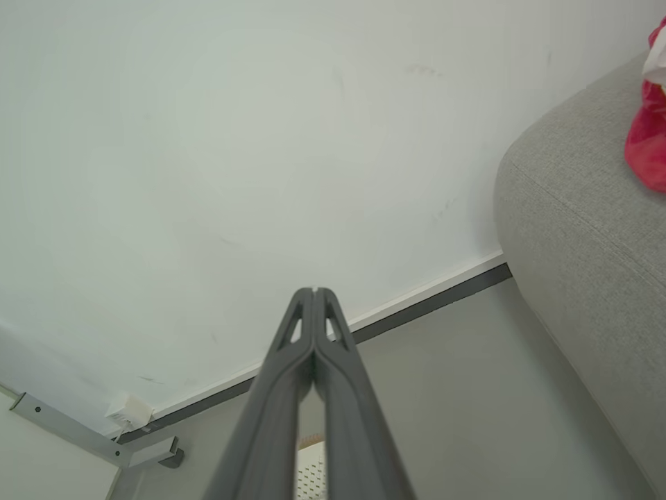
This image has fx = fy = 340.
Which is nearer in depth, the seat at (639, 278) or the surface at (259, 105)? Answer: seat at (639, 278)
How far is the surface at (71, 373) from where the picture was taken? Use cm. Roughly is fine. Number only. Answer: 84
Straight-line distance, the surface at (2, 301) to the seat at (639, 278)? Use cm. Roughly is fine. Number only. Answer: 108
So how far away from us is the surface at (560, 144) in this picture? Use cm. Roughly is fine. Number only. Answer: 34
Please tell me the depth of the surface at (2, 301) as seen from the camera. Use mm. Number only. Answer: 709
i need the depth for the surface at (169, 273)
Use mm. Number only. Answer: 674
